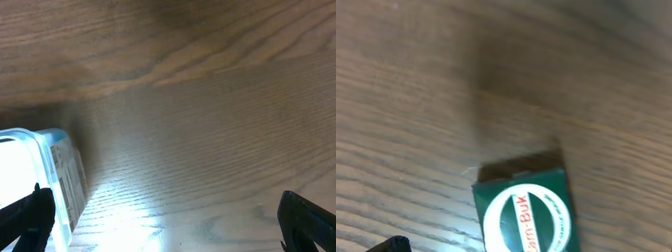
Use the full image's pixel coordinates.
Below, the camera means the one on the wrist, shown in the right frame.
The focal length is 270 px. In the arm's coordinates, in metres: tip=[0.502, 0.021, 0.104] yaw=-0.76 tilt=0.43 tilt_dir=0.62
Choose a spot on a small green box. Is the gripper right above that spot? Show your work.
Small green box: at (526, 221)
Where the gripper would land: (522, 199)
Error right in the image: about 0.002 m
Error up in the image: about -0.014 m
Image right, in the arm's axes = (cos(yaw), sin(yaw)) = (cos(-0.76), sin(-0.76)) = (0.725, -0.689)
Image up, in the arm's axes = (-sin(yaw), cos(yaw)) = (0.689, 0.725)
Move = error right * image right + error up * image up = 0.002 * (0.725, -0.689) + (-0.014) * (0.689, 0.725) = (-0.008, -0.012) m
Goal = tip + move = (0.502, 0.021) + (-0.008, -0.012) = (0.494, 0.009) m
Length of the move = sqrt((-0.008)^2 + (-0.012)^2) = 0.014 m
Lined up (within 0.02 m)? 0.014 < 0.02, so yes
